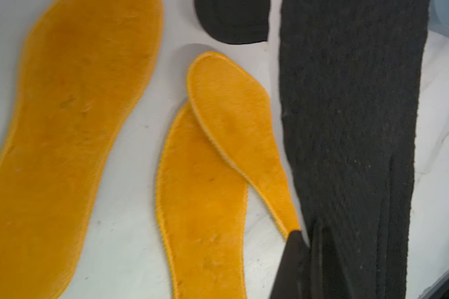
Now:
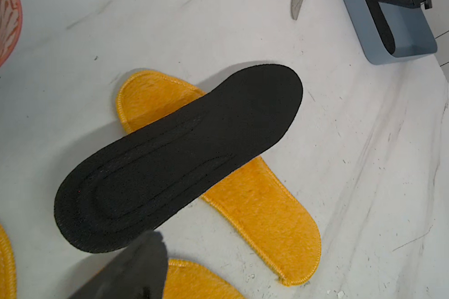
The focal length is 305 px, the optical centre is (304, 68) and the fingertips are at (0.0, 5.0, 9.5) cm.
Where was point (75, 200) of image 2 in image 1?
[203, 1]
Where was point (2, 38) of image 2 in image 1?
out of view
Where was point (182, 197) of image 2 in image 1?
[265, 35]
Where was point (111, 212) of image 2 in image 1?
[224, 20]
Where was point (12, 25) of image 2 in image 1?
out of view
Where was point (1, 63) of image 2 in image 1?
out of view
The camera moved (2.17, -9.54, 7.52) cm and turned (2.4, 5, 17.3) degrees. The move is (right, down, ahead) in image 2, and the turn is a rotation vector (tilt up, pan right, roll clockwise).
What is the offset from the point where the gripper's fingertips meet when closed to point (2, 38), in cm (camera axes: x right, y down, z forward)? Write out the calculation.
In image 1: out of view, so can't triangulate
Depth ≈ 18.5 cm
Right of the camera ≈ -18.5 cm
Down from the camera ≈ -1.7 cm
From the fingertips = (right, down, depth) - fingertips = (-18.5, -1.7, 18.5) - (0.0, 5.0, 9.5) = (-18.5, -6.7, 9.0) cm
Between the fingers? no
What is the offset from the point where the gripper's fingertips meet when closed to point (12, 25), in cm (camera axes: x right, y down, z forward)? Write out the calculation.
In image 1: out of view, so can't triangulate
Depth ≈ 18.0 cm
Right of the camera ≈ -17.4 cm
Down from the camera ≈ -2.4 cm
From the fingertips = (right, down, depth) - fingertips = (-17.4, -2.4, 18.0) - (0.0, 5.0, 9.5) = (-17.4, -7.4, 8.5) cm
Between the fingers? no
